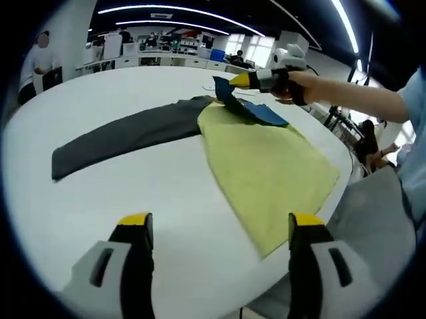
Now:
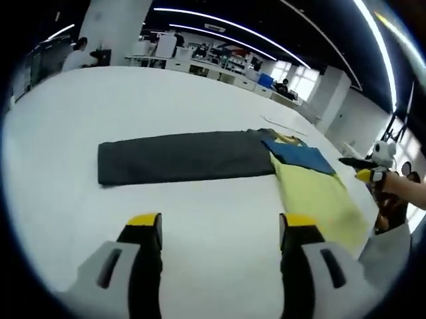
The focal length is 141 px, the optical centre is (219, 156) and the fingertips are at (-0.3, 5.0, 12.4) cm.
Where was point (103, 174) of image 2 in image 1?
[56, 171]
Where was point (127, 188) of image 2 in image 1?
[72, 175]
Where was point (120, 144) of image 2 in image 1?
[68, 145]
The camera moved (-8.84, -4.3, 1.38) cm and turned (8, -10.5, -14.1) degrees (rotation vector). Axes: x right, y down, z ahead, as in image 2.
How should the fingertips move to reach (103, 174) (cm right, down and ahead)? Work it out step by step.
In image 1: (56, 171)
Lens distortion: too large to triangulate
Depth ≈ 13.9 cm
Right of the camera ≈ -15.5 cm
Down from the camera ≈ 2.4 cm
Offset = (right, down, depth) − fingertips = (-15.5, 2.4, 13.9) − (-0.3, 5.0, 12.4) = (-15.2, -2.6, 1.5) cm
Would closing now pinch that exact spot? no
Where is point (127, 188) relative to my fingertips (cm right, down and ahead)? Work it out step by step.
In image 1: (72, 175)
Lens distortion: too large to triangulate
Depth ≈ 15.2 cm
Right of the camera ≈ -12.0 cm
Down from the camera ≈ 4.1 cm
Offset = (right, down, depth) − fingertips = (-12.0, 4.1, 15.2) − (-0.3, 5.0, 12.4) = (-11.7, -0.9, 2.8) cm
Would closing now pinch that exact spot? no
